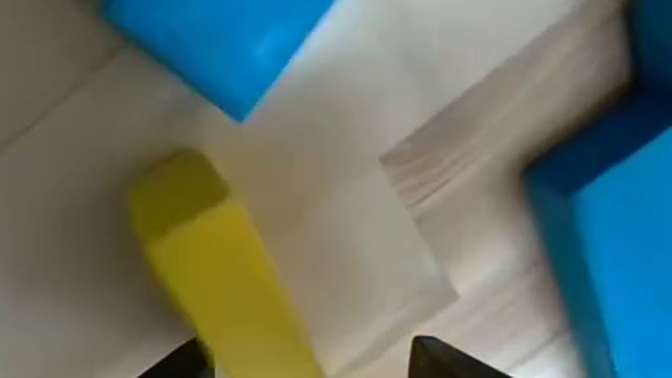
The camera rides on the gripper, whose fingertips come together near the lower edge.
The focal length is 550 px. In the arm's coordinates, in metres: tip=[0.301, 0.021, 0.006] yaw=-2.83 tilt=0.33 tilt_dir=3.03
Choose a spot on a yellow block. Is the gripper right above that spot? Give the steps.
Yellow block: at (251, 343)
Spot straight below the gripper: (312, 362)
Offset right in the image ≈ -0.015 m
Offset up in the image ≈ 0.013 m
Image right, in the arm's axes = (cos(yaw), sin(yaw)) = (cos(-2.83), sin(-2.83)) = (-0.952, -0.307)
Image up, in the arm's axes = (-sin(yaw), cos(yaw)) = (0.307, -0.952)
Move = offset right · image right + offset up · image up = -0.015 · (-0.952, -0.307) + 0.013 · (0.307, -0.952) = (0.018, -0.008) m
Target = tip + move = (0.301, 0.021) + (0.018, -0.008) = (0.319, 0.013) m
Length of the move = √(0.018² + (-0.008)²) = 0.01970 m
Lined up (within 0.02 m)? 0.01970 < 0.02, so yes
